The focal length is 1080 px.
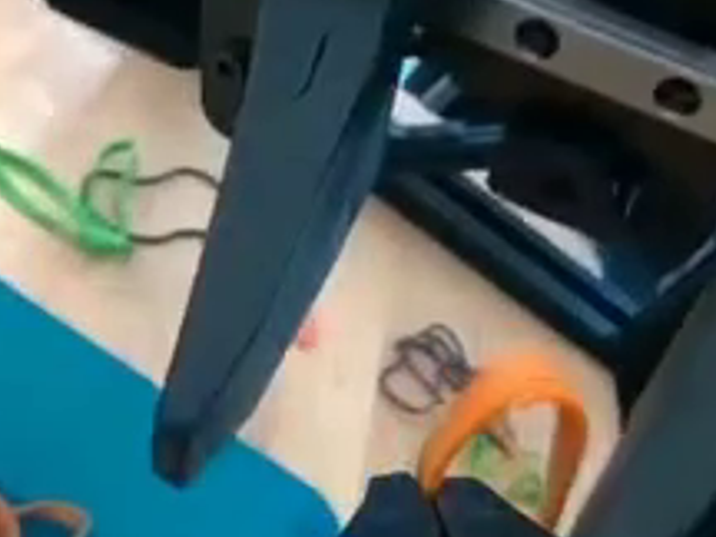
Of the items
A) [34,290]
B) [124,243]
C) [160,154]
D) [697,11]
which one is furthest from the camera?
[160,154]

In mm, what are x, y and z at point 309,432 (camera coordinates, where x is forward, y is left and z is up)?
(482, 22, -75)

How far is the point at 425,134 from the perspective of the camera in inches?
26.80

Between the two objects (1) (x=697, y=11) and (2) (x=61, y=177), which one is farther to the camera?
(2) (x=61, y=177)

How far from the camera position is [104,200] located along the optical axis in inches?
19.68

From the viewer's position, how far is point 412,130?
2.242 ft

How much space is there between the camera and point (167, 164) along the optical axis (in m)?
0.56

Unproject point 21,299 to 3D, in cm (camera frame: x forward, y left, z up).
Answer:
(32.5, 10.3, -1.0)

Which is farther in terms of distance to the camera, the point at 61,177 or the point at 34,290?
the point at 61,177

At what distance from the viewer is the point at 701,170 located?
15.7cm

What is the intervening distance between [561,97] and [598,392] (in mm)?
566

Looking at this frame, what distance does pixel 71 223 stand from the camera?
472 mm

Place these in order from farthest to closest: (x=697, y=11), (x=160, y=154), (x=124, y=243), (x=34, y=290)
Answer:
(x=160, y=154) > (x=124, y=243) > (x=34, y=290) > (x=697, y=11)

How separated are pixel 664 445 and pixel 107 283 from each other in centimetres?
38.5

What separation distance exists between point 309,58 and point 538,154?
2.06 inches

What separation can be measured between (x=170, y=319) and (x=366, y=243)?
0.19 metres

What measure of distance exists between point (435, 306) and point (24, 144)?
0.26 metres

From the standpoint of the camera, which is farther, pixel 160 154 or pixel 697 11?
pixel 160 154

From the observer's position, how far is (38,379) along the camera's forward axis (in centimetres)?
34.1

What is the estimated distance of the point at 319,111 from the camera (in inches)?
4.62

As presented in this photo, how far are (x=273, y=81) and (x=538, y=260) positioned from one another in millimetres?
629

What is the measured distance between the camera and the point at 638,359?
729 millimetres

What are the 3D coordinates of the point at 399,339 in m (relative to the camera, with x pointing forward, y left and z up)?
(0.587, -0.022, -0.040)
